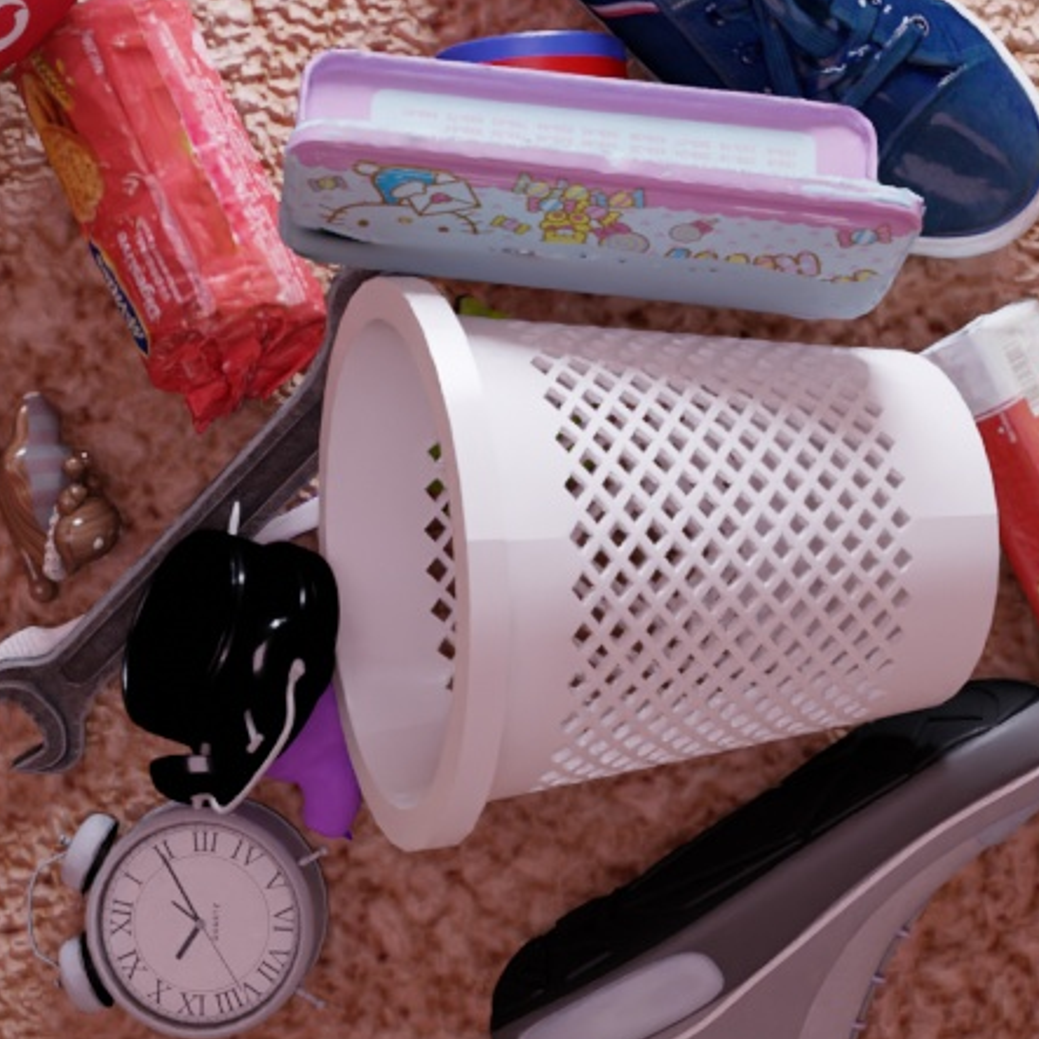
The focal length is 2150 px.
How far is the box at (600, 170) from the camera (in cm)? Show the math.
Edge pixels: (285, 149), (923, 223)
Actual size ≈ 22.0 cm
Apparent size = sqrt((923 - 285)^2 + (223 - 149)^2) = 642 px
Distance from the camera = focal length * actual size / apparent size = 2150 * 22.0 / 642 = 73.7 cm
